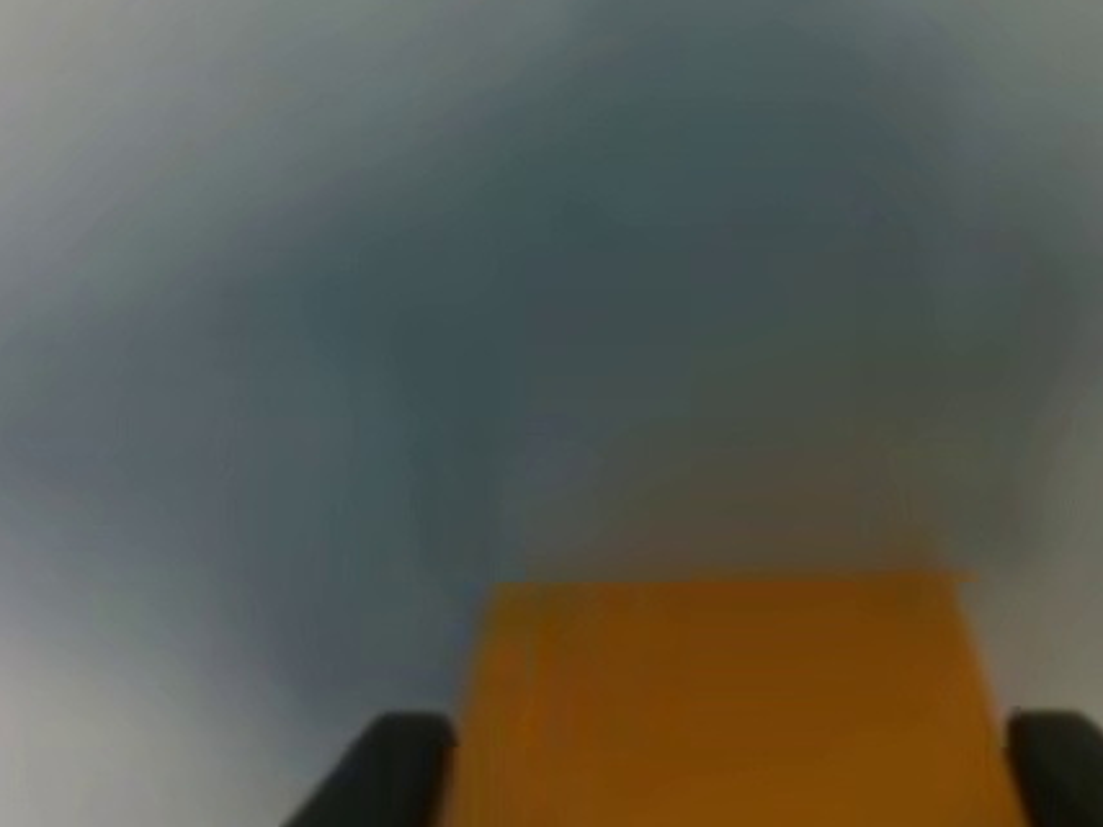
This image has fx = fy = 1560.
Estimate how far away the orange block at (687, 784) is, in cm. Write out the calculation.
Actual size ≈ 3.8 cm
Edges: (452, 784), (1011, 784)
Size in pixels = 1011 − 452 = 559 px
Distance from the camera = focal length × actual size ÷ size in pixels = 1560 × 3.8 ÷ 559 = 10.6 cm
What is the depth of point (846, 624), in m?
0.13
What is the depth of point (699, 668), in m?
0.12
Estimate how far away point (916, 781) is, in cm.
10.5
